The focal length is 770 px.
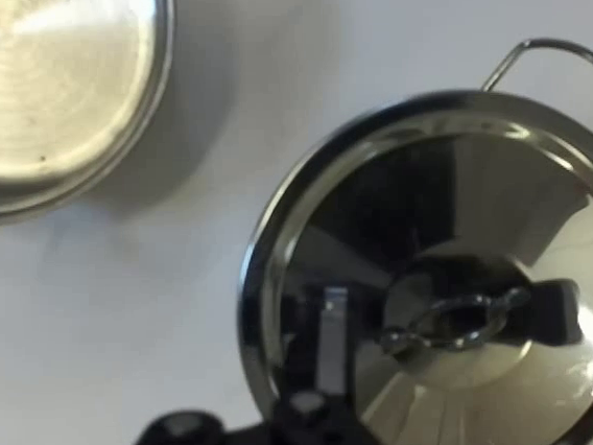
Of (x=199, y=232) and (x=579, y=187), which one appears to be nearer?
(x=579, y=187)

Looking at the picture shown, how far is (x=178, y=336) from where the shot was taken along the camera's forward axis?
23.9 centimetres

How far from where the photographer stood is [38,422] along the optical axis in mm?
241

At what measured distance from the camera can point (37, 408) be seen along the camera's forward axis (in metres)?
0.240

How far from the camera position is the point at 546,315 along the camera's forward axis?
16.6cm

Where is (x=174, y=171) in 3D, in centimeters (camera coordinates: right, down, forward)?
(-3.6, -1.5, 23.3)

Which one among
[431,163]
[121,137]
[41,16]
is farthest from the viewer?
[41,16]

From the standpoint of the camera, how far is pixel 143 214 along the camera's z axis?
0.768 feet

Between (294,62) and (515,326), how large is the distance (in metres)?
0.106

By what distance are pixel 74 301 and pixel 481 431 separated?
0.131 meters

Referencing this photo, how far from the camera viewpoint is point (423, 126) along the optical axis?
162 mm

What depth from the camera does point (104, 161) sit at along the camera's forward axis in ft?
0.655

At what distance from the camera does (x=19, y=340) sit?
0.779 feet

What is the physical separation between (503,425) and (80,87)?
0.147 meters

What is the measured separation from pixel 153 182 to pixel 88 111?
2.7cm

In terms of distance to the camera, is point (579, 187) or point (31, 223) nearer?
point (579, 187)

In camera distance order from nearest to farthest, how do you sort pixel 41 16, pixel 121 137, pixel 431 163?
pixel 431 163, pixel 121 137, pixel 41 16

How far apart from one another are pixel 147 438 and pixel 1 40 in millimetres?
149

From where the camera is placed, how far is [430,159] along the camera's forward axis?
16.3 centimetres

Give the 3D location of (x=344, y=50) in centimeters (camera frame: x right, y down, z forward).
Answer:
(1.4, -5.1, 23.0)

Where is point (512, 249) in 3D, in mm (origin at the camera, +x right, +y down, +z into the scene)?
(48, 6, 166)

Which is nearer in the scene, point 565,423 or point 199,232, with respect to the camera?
point 565,423
